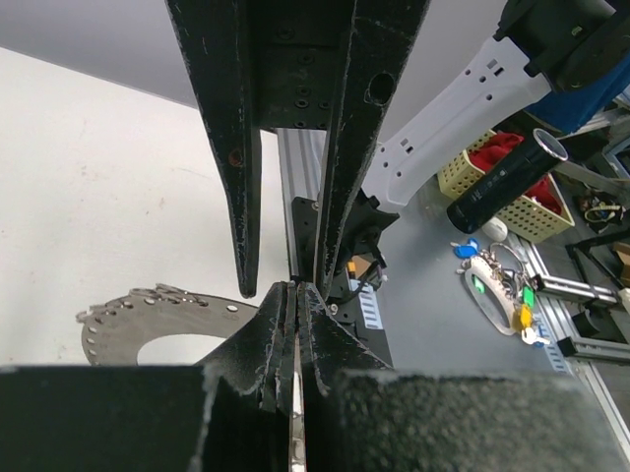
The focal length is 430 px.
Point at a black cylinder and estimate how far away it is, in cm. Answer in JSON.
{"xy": [537, 154], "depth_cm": 66.6}
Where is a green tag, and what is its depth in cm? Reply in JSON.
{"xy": [527, 289], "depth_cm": 76.4}
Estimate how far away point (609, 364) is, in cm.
76.5
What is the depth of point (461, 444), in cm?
3.0
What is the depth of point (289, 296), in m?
0.127
